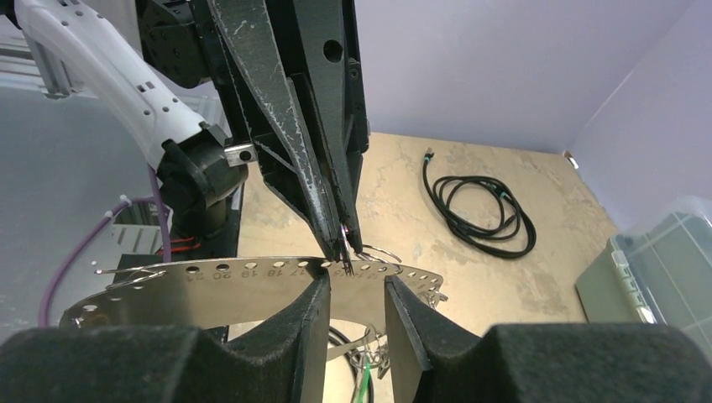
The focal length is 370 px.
Which is closest to the camera between the spot at 463,23 and the spot at 620,169?
Answer:
the spot at 463,23
At what distance from the camera does the spot at 406,363 appear? No need to be exact. Say it as you would aloud.
Answer:
seventy-nine millimetres
How far does the spot at 247,129 sit from the spot at 402,226? No need to be exact. Say it as you would aloud.
Answer:
four hundred nineteen millimetres
How far would I have to move to get from the spot at 24,125 to the spot at 406,363 in a straight line? No need to be exact. Say it as you would aloud.
Answer:
six hundred ninety millimetres
Measure how far the spot at 620,169 and the spot at 44,199 are from each other. No need to be exact. Say it as you would aloud.
Answer:
nine hundred eighty-seven millimetres
Which is the more faraway one, the spot at 247,129 or the spot at 402,226?
Answer:
the spot at 402,226
